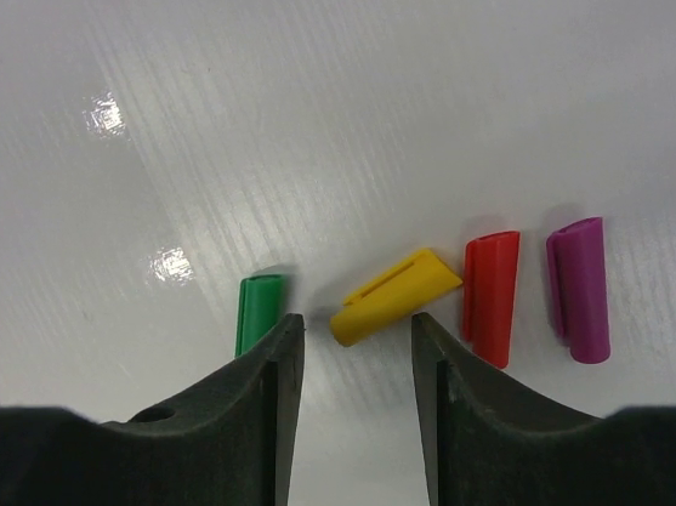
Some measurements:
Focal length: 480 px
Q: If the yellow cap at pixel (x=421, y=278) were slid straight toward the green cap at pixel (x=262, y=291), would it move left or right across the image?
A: left
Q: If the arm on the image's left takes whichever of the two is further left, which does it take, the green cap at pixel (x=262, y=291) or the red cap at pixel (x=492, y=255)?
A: the green cap
